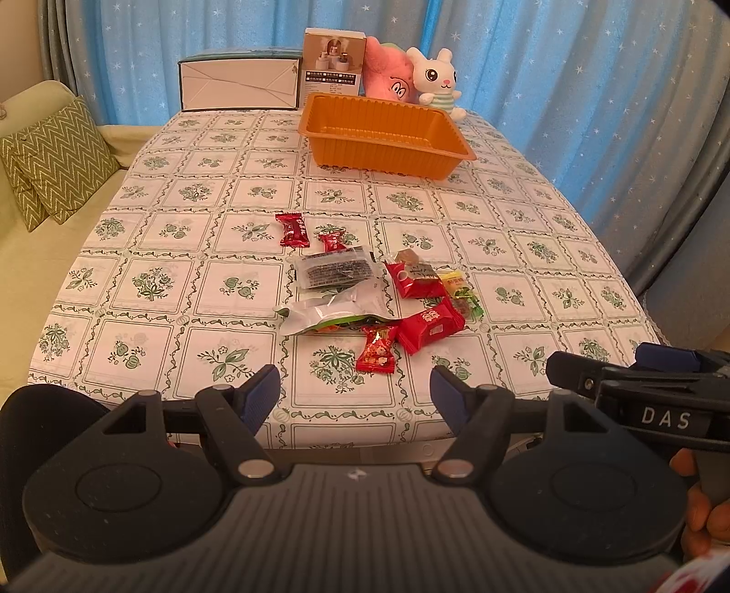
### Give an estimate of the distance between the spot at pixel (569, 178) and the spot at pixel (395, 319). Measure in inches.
42.9

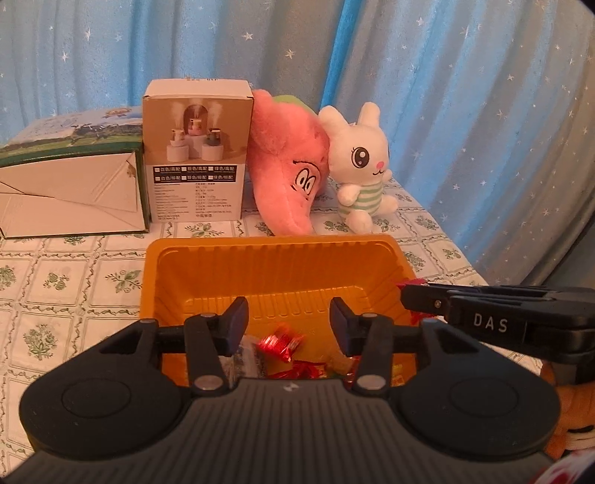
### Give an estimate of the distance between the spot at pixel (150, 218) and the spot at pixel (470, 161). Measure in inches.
31.2

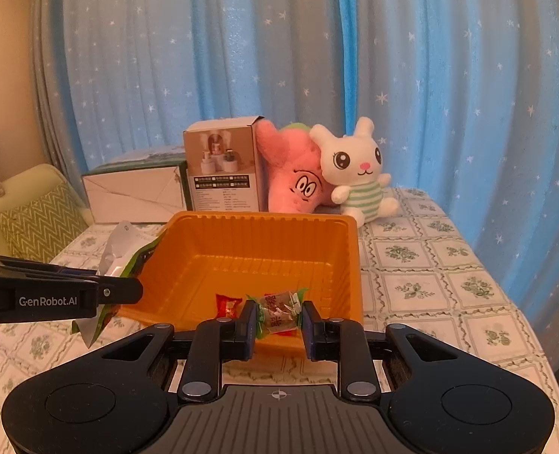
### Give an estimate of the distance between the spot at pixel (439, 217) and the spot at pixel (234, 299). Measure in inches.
17.0

